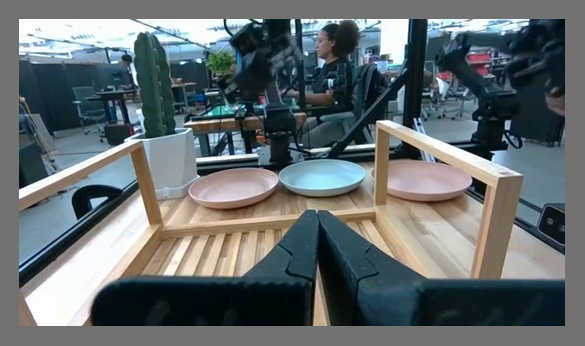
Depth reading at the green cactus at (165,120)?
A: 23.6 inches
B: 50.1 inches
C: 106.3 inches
A
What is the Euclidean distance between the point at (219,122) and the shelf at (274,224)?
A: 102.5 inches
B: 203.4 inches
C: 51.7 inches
C
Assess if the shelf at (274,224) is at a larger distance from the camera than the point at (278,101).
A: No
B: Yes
A
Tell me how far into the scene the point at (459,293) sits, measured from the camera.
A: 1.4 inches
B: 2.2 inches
A
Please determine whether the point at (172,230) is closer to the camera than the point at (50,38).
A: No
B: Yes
B
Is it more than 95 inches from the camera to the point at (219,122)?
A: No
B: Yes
A
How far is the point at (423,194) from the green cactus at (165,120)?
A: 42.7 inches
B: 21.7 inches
B
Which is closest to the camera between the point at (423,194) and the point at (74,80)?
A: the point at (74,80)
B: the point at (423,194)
B
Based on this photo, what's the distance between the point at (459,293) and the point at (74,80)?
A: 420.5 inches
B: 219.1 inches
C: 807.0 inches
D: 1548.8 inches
B
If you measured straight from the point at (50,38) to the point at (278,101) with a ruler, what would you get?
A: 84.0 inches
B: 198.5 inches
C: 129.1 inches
B
